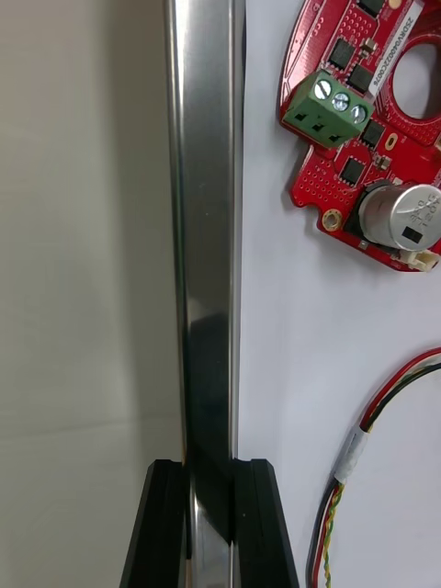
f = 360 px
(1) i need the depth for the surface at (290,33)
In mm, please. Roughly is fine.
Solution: 101 mm
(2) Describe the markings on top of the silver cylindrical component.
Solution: It has dark printed characters and a small black rectangular patch.
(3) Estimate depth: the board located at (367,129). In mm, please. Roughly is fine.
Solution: 115 mm
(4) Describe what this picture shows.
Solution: A long shiny metal bar runs between two black gripper fingers, with a red circuit board and a bundle of colored wires lying to its right on a white surface.
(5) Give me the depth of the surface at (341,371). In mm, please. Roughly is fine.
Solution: 146 mm
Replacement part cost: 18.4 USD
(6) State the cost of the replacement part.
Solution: The replacement part costs 18.4 USD.
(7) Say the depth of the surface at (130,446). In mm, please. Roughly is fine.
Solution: 133 mm
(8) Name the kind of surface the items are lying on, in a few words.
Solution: A plain white surface
